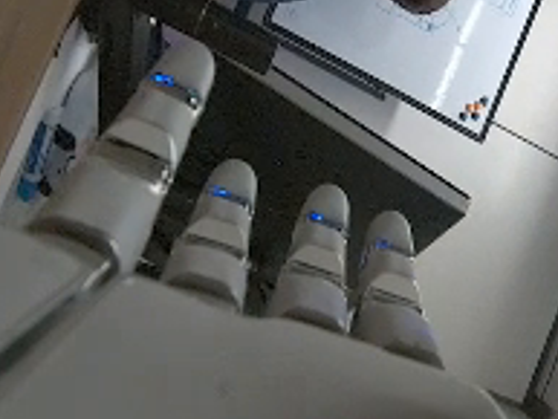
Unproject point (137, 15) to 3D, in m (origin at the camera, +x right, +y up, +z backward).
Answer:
(-0.110, 0.151, -0.570)

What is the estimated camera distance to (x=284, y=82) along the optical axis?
29.92 inches

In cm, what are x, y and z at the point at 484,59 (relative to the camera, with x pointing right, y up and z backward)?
(67.3, 45.6, -198.0)

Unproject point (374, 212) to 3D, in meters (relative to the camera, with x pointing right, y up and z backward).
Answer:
(0.127, -0.003, -0.815)

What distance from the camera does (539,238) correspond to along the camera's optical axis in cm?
233.8

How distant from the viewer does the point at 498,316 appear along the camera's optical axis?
7.792ft

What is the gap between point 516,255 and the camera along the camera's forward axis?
7.696 ft

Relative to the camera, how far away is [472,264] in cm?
234.9

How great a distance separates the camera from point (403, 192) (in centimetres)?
77.6

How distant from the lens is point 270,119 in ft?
2.589

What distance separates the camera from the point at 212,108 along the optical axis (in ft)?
2.675

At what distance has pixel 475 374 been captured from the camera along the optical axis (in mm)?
2392
